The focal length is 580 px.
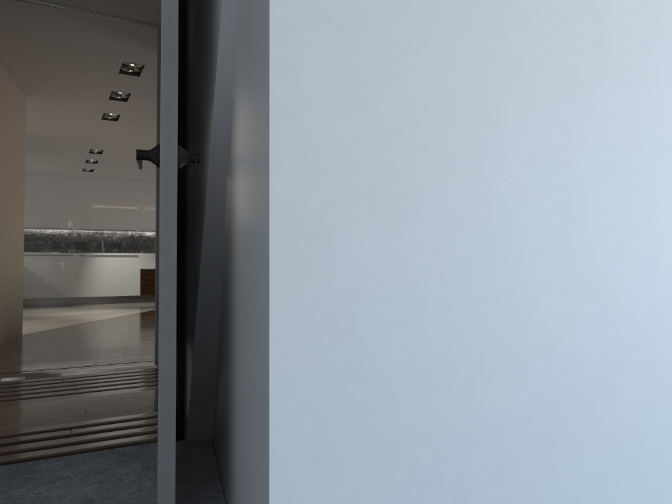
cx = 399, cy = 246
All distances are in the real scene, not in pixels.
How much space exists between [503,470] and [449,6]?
86cm

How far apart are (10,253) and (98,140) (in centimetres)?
312

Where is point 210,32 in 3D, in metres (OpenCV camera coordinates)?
(-0.53, -0.61, 1.63)

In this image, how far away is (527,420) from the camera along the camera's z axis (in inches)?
43.0

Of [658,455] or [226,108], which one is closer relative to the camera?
[658,455]

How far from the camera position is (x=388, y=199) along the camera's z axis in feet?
3.29

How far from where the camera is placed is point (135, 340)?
5.50 metres

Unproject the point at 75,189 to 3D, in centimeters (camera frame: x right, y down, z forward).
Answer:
(-640, -111, 1141)

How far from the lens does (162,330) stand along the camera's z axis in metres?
1.40

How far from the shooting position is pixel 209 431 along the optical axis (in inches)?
89.3

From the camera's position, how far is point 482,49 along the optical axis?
1.09 metres

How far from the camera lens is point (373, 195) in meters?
0.99

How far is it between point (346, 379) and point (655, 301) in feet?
2.28

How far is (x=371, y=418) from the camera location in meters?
0.97

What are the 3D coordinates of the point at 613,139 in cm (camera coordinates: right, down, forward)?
(44, -22, 120)

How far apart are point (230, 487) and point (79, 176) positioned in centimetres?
1155

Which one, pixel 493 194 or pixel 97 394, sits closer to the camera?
pixel 493 194

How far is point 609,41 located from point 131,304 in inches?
449

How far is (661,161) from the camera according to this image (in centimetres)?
125

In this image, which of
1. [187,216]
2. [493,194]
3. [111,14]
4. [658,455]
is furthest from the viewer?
[111,14]

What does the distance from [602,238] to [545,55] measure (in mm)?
385

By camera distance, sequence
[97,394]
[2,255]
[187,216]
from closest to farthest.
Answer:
[187,216] → [97,394] → [2,255]

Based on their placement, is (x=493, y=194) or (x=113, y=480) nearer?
(x=493, y=194)
